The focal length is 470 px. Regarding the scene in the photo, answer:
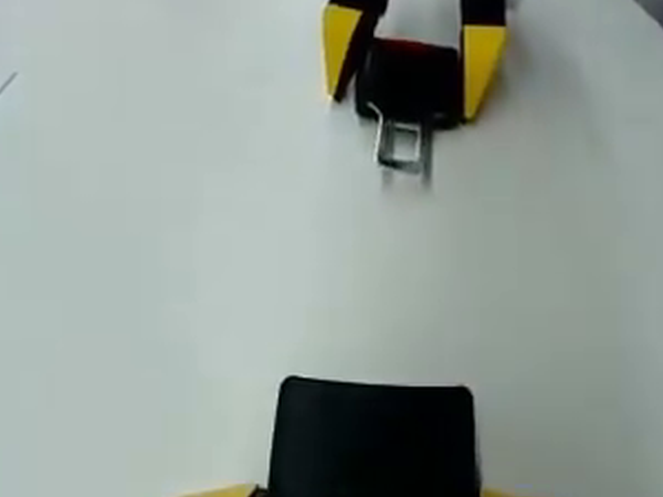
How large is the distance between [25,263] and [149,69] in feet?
0.524

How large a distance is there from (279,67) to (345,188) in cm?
11.4

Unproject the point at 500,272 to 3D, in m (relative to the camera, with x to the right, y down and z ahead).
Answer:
(0.064, 0.009, 0.169)

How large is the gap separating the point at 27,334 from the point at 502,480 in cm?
18.7

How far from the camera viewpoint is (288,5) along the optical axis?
0.328 m

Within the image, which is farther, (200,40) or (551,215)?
(200,40)

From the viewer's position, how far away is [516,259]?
17.2cm

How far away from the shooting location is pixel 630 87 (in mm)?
251

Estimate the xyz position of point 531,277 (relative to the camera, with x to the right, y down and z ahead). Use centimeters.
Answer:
(7.6, 1.1, 16.7)

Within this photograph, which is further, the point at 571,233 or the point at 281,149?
the point at 281,149

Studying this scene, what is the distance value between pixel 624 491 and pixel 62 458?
0.190 metres

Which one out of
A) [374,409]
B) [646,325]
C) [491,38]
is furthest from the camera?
[491,38]

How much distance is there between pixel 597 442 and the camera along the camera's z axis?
0.414ft

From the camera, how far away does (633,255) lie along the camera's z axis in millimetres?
170

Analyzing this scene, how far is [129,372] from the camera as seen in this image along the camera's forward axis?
15.2cm

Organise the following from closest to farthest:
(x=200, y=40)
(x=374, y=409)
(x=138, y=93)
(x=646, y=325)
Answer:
(x=374, y=409) → (x=646, y=325) → (x=138, y=93) → (x=200, y=40)

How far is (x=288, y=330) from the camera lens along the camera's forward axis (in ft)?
0.524

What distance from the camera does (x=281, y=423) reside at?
0.104 metres

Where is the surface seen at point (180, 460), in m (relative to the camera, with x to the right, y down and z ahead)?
(-0.049, 0.067, 0.133)

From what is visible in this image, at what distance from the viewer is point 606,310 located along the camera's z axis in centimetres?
15.6

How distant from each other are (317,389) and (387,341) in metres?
0.054

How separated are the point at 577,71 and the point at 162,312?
27.9 centimetres

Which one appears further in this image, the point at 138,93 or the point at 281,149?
the point at 138,93
